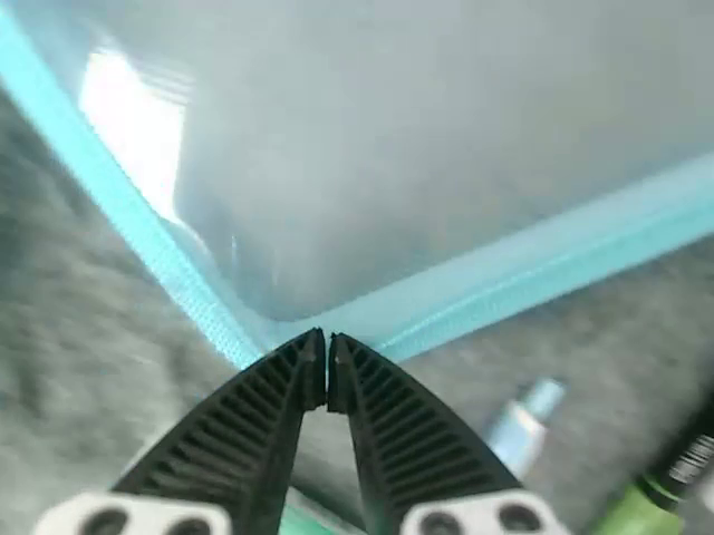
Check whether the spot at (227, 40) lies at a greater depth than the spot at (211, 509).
Yes.
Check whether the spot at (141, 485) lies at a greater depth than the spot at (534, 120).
No.
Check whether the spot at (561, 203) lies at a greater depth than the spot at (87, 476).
No.
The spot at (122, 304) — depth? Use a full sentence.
The estimated depth of the spot at (122, 304) from the camera is 137 millimeters.
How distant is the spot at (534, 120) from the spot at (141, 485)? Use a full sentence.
The segment joining the spot at (141, 485) and the spot at (534, 120) has a length of 111 millimeters.
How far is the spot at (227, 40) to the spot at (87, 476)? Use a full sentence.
The real-world distance between the spot at (227, 40) and the spot at (87, 476) is approximately 133 millimeters.
